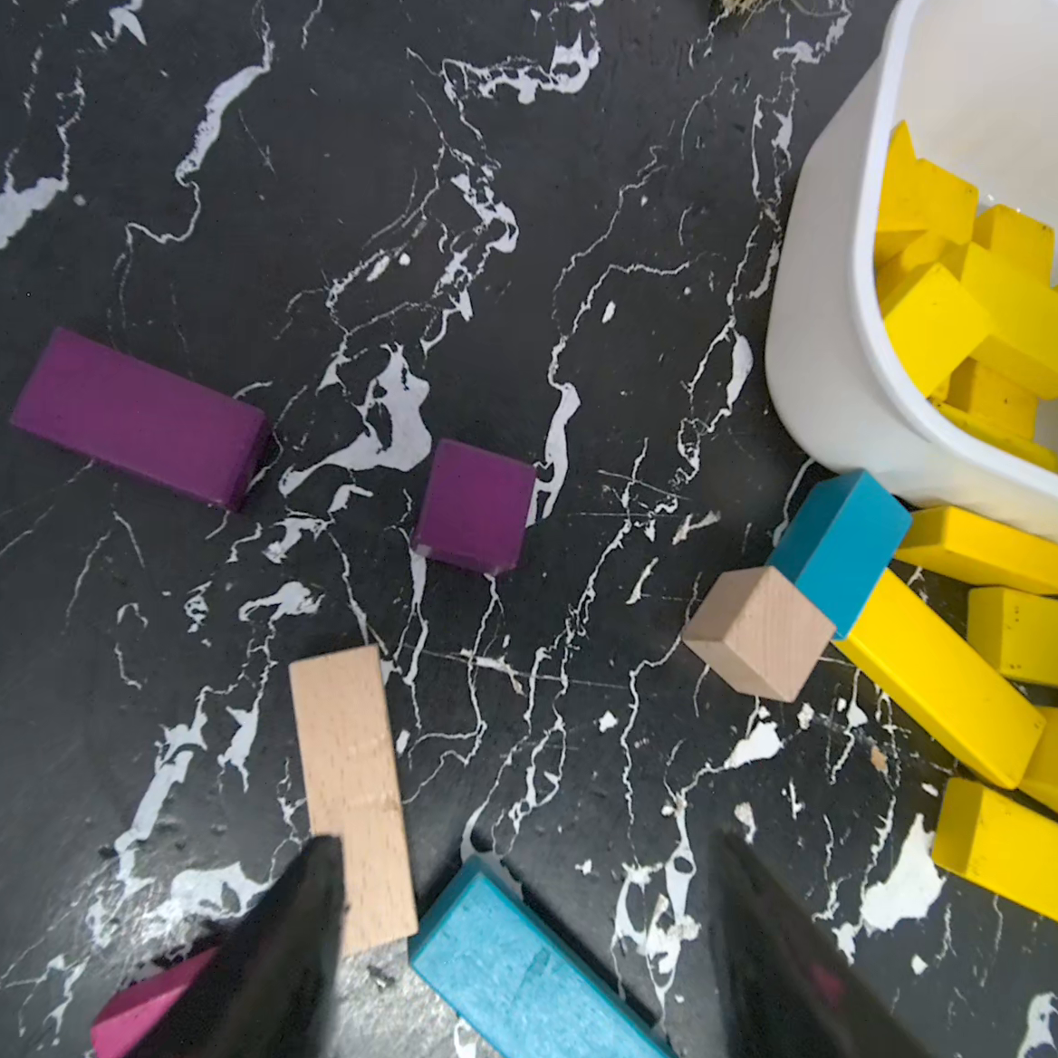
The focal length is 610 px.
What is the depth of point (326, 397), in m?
0.195
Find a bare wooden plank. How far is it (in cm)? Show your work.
Position in the image: (351, 783)
Opposite edges: (307, 808), (400, 794)
Span in pixels = √((400 − 307)² + (808 − 794)²) = 94 px
Real span ≈ 2.5 cm
Distance = focal length × real span / span in pixels = 610 × 2.5 / 94 = 16.2 cm
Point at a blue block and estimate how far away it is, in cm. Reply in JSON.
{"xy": [524, 984], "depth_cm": 17.0}
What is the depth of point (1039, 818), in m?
0.215
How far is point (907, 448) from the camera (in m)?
0.184
